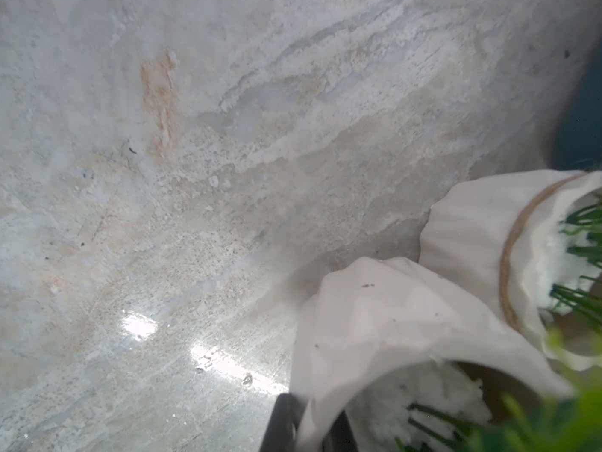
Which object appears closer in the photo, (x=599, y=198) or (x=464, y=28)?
(x=599, y=198)

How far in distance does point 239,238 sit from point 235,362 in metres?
0.075

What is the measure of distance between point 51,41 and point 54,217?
86mm

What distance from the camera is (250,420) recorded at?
7.38 inches

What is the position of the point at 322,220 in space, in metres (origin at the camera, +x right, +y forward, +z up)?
(0.014, 0.185, 0.002)

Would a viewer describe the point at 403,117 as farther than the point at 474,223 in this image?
Yes

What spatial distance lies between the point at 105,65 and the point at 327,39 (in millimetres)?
125

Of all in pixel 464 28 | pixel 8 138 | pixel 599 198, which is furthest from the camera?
pixel 464 28

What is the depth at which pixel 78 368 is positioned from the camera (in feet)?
0.557

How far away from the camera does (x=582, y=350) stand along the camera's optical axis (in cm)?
12.6

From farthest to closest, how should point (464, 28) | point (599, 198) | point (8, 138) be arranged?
1. point (464, 28)
2. point (8, 138)
3. point (599, 198)

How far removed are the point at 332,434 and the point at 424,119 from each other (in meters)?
0.180

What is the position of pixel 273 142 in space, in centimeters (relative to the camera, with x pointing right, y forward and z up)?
(-1.7, 17.7, 4.7)

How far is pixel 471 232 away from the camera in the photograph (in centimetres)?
15.0

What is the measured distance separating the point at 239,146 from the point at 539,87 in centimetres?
20.9

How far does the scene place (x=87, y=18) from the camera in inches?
6.24

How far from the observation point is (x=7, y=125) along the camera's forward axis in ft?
0.515

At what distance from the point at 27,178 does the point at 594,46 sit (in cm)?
36.8

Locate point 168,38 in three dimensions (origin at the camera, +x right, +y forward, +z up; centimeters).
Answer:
(-7.3, 16.5, 9.6)

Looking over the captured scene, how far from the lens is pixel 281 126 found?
0.177 m

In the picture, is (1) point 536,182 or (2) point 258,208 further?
(2) point 258,208

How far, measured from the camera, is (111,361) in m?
0.172

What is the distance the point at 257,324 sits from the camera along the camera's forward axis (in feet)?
0.601
